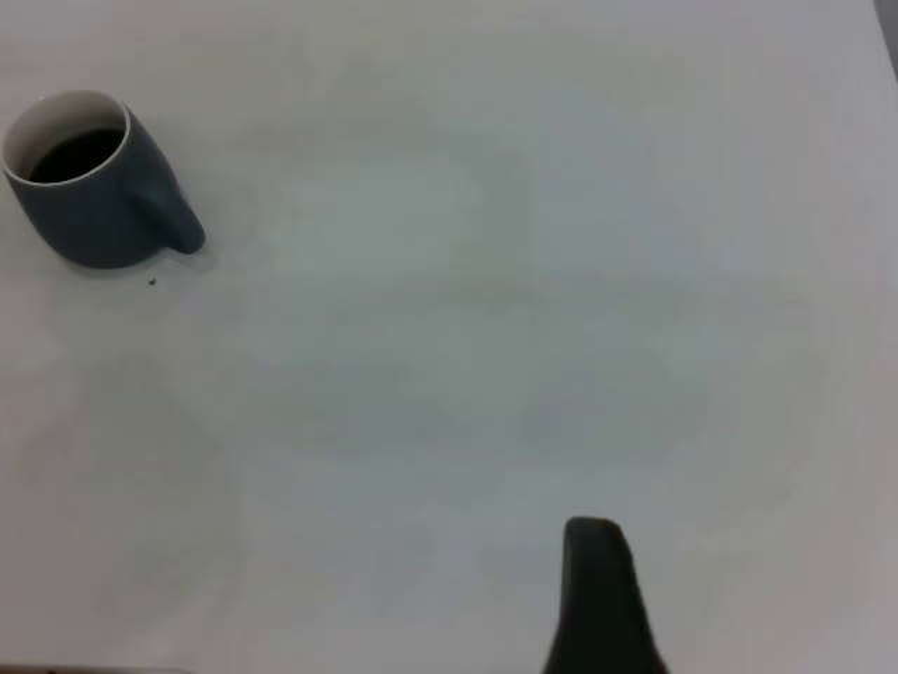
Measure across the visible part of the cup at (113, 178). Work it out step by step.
Physical size ≈ 8.2 cm
Endpoints: (34, 226), (161, 150)
Size in the image = √((161 - 34)² + (226 - 150)²) = 148 px
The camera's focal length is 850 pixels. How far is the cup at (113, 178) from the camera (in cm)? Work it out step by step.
Depth = focal length × physical size / size in the image = 850 × 8.2 / 148 = 47.1 cm
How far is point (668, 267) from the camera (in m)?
0.508
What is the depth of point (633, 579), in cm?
41.8
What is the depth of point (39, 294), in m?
0.511
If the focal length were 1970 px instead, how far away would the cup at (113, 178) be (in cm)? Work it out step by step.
Depth = focal length × physical size / size in the image = 1970 × 8.2 / 148 = 109.1 cm
